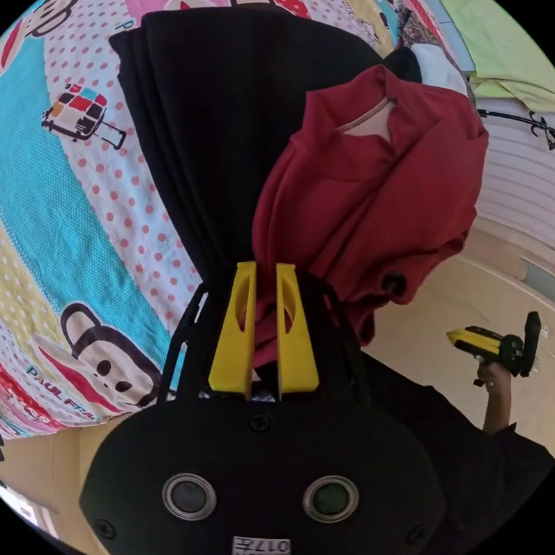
**Question:** Given the spot at pixel 123,153 and the spot at pixel 145,364, return the one closer to the camera. Reply in plain English.
**Answer:** The spot at pixel 123,153 is the nearer one.

**Question:** Now determine: the spot at pixel 196,272 or the spot at pixel 216,185, which is farther from the camera? Reply in plain English.
**Answer:** The spot at pixel 196,272 is farther.

**Question:** Find the depth of the spot at pixel 215,369. Give it in centimeters. No need to be exact. Reply in plain English.
**Answer:** About 7 centimetres from the camera.

**Question:** the spot at pixel 210,343 further than 5.2 centimetres from cam
True or false?
**Answer:** true

**Question:** Please report the distance between the lens and the spot at pixel 146,140. Give it in centimeters. No need to be exact. Reply in plain English.
**Answer:** It's 9 centimetres away.

